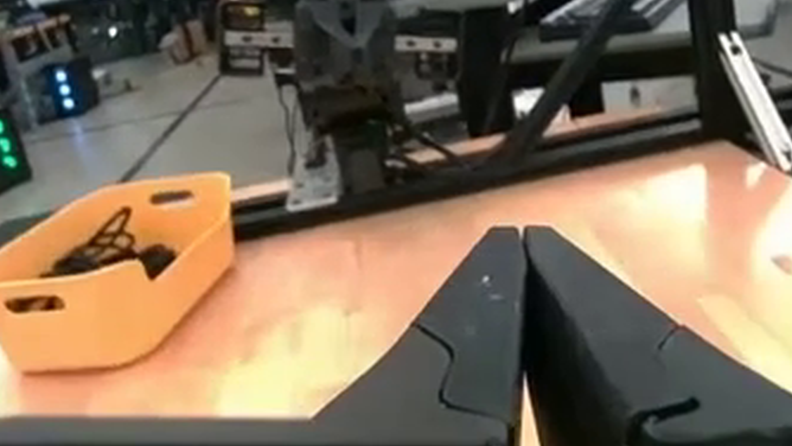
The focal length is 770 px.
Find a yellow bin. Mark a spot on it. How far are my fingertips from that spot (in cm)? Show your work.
Where the fingertips would meet: pixel (515, 274), depth ~ 11.0 cm
Yellow bin: pixel (88, 321), depth ~ 51.8 cm
Forward = object depth - fingertip depth = 51.8 - 11.0 = 40.8 cm
Right of the fingertips ~ -25.1 cm
Down from the fingertips ~ 10.4 cm
Straight-line distance = sqrt(forward**2 + right**2 + down**2) = sqrt(40.8**2 + (-25.1)**2 + 10.4**2) = 49.0 cm
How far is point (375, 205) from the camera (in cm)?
73.9
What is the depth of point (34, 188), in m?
4.156
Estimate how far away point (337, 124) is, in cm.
74.7
